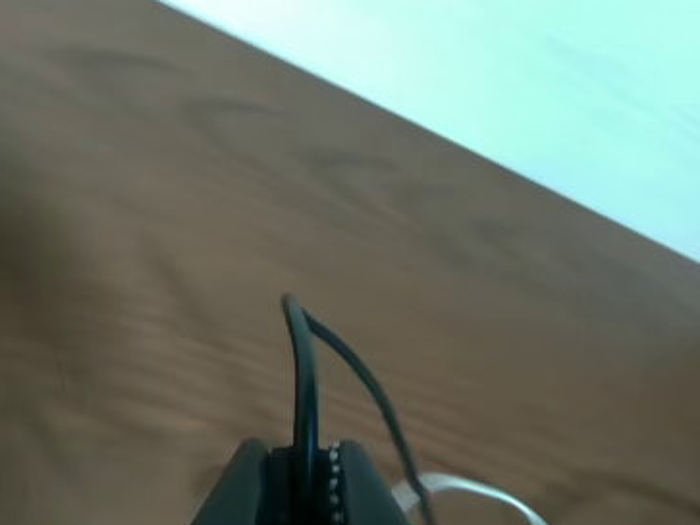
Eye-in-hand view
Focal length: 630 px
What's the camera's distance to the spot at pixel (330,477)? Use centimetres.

approximately 8.5 cm

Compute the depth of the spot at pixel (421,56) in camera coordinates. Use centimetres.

approximately 57.3 cm

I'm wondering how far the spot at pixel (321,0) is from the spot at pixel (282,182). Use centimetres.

approximately 15.7 cm

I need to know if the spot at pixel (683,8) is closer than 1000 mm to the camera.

yes

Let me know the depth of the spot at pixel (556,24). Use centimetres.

approximately 55.9 cm

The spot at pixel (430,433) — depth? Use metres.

approximately 0.472 m

